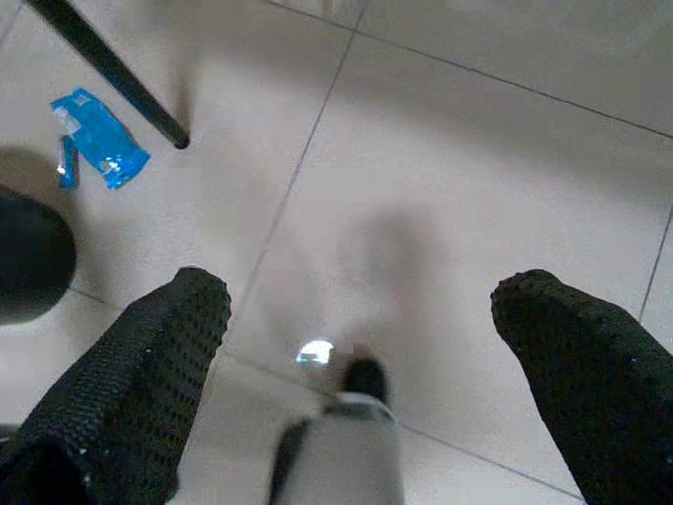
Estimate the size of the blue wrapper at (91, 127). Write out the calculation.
Physical span ~ 15.4 cm
Endpoints: (66, 96), (133, 177)
Apparent span = sqrt((133 - 66)**2 + (177 - 96)**2) = 105 px
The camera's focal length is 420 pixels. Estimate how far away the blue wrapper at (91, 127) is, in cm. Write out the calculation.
Distance from the camera = focal length * physical span / apparent span = 420 * 15.4 / 105 = 61.6 cm
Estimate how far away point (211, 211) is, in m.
0.634
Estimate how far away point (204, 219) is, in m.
0.633
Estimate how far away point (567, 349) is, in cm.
7.7
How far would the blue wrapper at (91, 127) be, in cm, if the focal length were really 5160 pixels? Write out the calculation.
Distance from the camera = focal length * physical span / apparent span = 5160 * 15.4 / 105 = 756.8 cm
